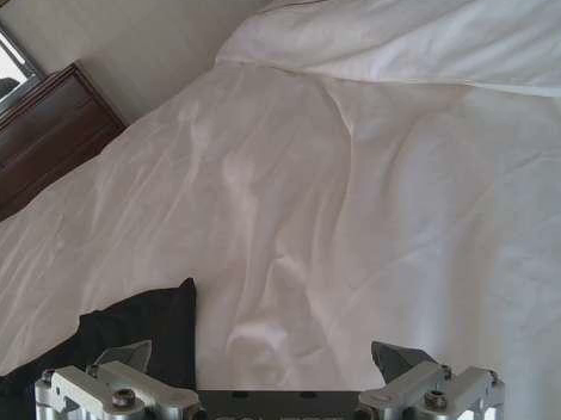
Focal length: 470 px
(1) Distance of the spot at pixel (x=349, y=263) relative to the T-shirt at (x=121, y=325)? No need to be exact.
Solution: 31 cm
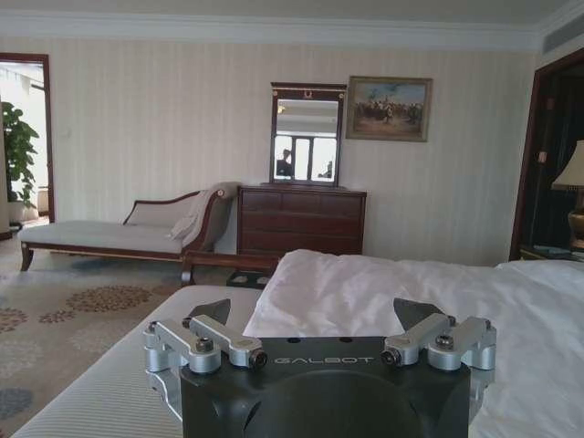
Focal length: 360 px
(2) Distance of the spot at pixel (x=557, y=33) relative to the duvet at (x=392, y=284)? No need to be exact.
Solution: 327 cm
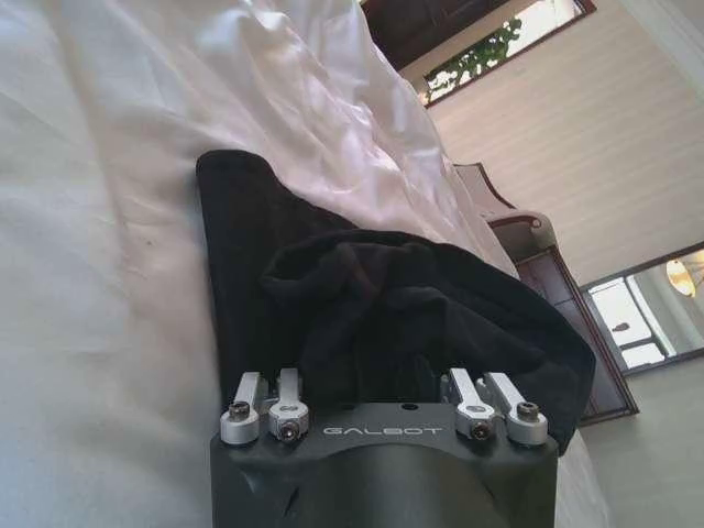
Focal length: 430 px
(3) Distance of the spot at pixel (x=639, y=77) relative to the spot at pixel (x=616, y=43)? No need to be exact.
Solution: 41 cm
